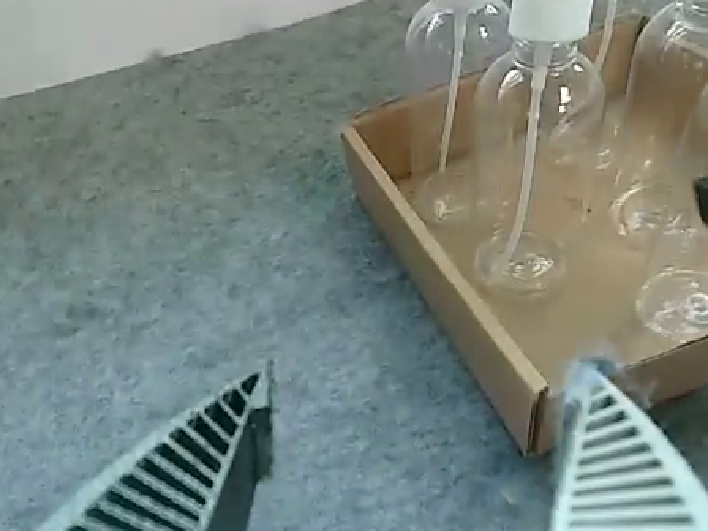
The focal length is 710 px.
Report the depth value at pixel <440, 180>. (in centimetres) 33.6
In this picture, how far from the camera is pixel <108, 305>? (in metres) 0.311
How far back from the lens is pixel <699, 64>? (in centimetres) 24.1
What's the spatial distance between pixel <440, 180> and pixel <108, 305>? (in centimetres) 16.2
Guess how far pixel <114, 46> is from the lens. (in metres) 0.433
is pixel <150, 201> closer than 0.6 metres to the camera Yes.
